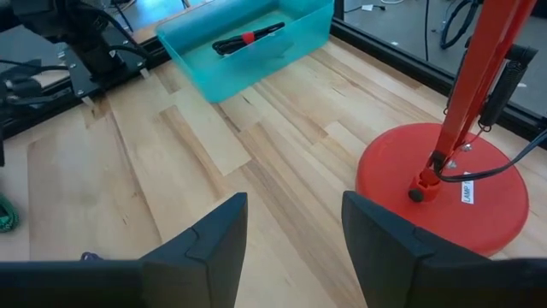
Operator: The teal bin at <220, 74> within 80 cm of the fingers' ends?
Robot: yes
